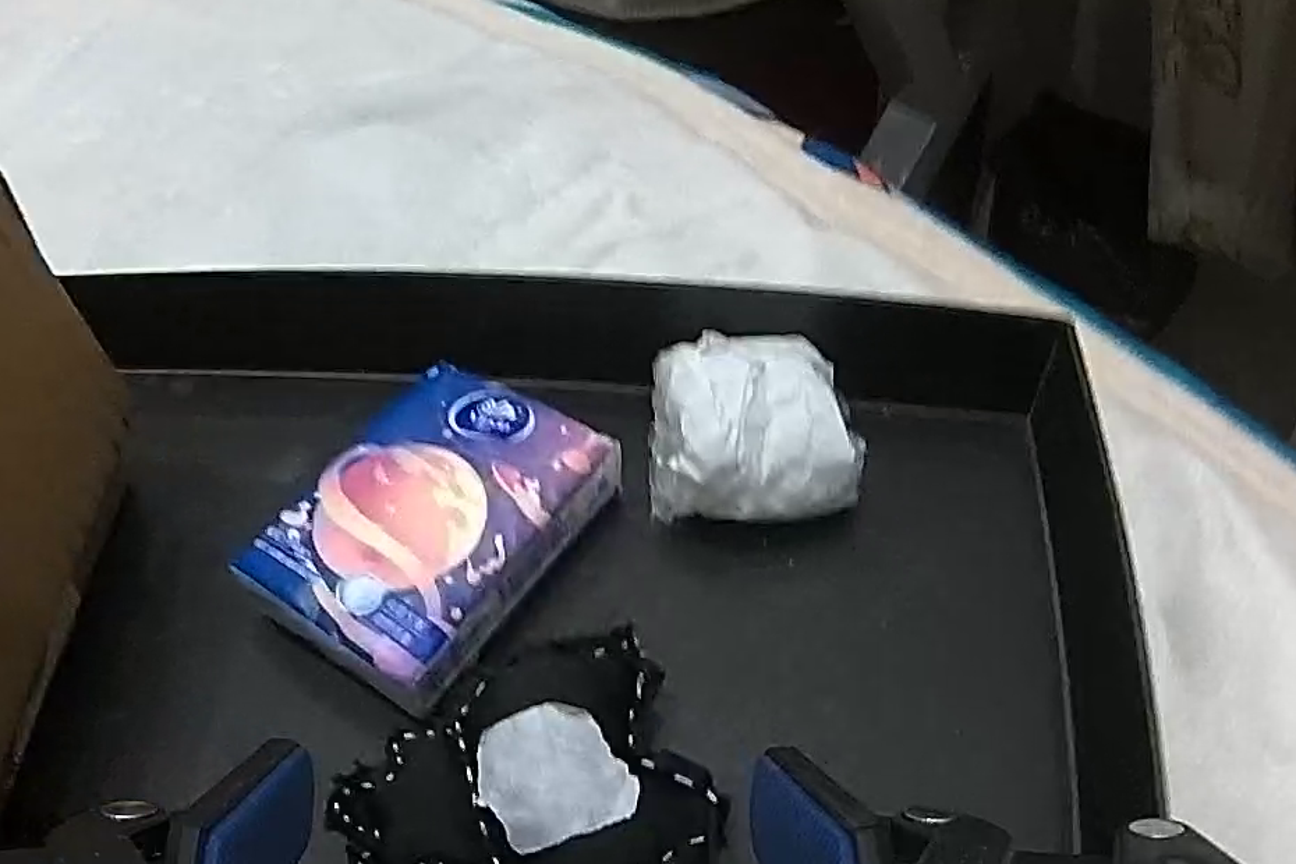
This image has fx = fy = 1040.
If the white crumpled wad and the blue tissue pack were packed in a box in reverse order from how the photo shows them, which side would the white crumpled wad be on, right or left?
left
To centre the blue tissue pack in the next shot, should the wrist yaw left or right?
left
